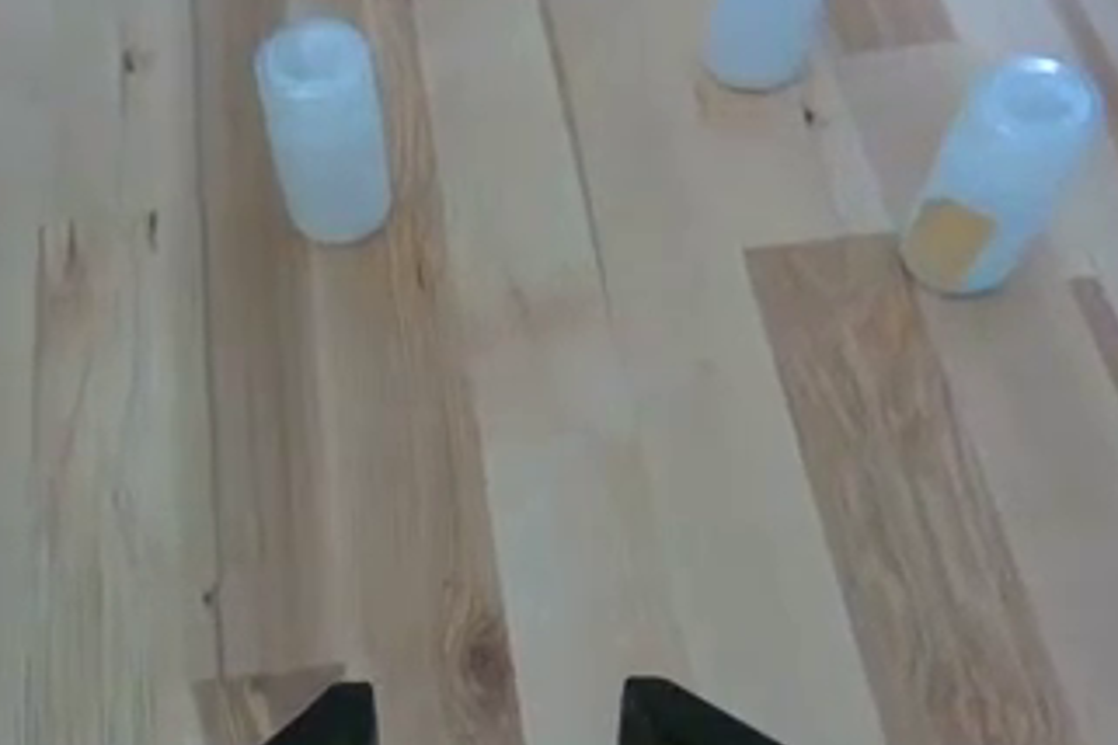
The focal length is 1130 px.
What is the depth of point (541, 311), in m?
0.340
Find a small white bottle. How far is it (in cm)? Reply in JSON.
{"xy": [1029, 123], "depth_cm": 28.2}
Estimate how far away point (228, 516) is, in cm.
31.8
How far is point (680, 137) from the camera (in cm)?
36.5
